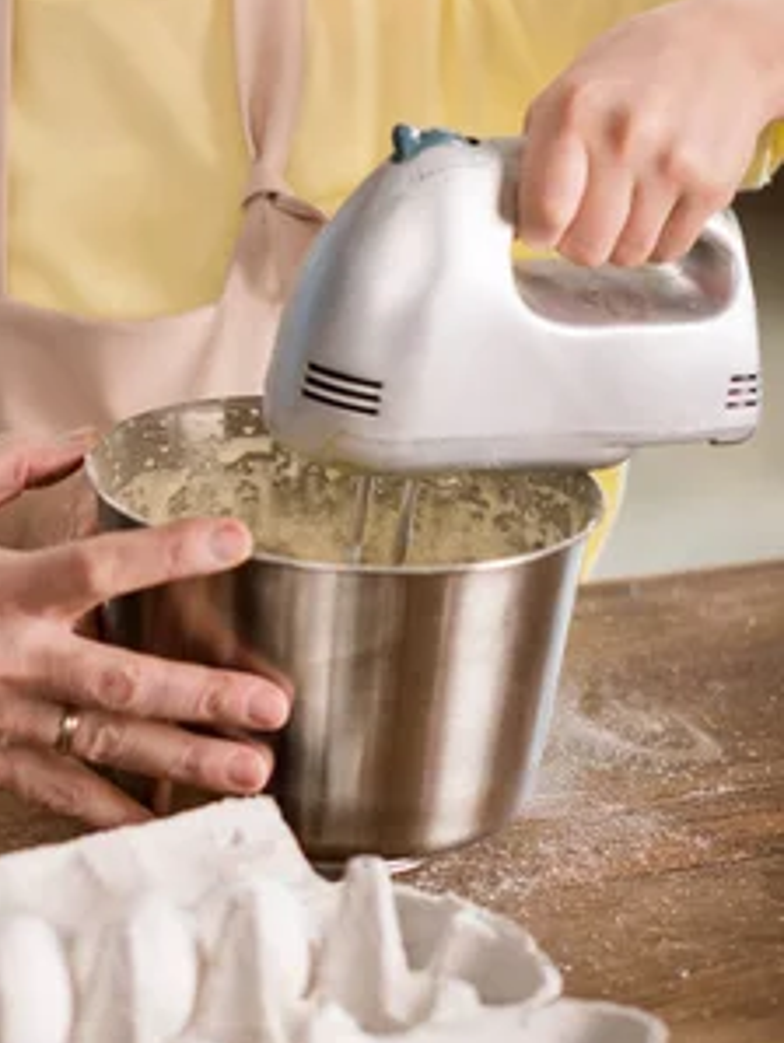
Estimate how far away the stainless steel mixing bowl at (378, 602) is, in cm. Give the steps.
Endpoints: (96, 509), (601, 509)
Physical size ~ 18.3 cm
Size in pixels = 601 - 96 = 505 px
Focal length ~ 4880 px
Distance from the camera = focal length * physical size / size in pixels = 4880 * 18.3 / 505 = 176.8 cm
